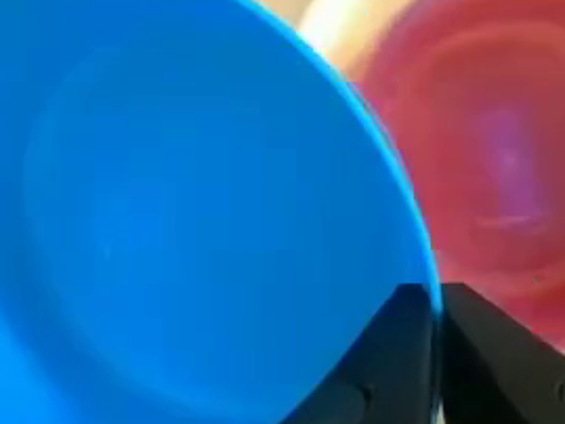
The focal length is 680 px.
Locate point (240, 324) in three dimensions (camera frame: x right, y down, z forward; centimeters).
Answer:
(-0.8, 2.3, 14.1)

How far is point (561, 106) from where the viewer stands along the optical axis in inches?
8.47

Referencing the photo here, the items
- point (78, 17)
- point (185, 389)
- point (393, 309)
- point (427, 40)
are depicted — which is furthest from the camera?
point (427, 40)

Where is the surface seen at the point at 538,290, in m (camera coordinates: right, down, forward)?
(0.083, 0.026, 0.213)

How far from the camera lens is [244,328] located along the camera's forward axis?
0.141 metres

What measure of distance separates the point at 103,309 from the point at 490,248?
0.430ft

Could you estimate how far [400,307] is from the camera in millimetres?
94

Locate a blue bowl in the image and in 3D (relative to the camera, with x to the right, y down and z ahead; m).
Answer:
[91,213], at (-0.038, 0.000, 0.145)

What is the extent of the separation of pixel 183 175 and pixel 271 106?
0.080 ft

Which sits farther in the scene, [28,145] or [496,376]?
[28,145]

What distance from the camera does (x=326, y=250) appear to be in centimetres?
13.0

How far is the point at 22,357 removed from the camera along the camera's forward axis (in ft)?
0.488

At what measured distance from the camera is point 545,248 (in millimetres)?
217

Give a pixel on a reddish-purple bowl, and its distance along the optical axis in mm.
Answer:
(542,150), 220 mm

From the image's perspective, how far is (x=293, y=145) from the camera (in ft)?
0.415

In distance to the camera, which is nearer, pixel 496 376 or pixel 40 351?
pixel 496 376

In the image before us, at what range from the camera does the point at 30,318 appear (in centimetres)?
15.0

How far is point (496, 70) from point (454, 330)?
0.525 ft

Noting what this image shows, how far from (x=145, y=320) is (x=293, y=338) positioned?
3.2 centimetres
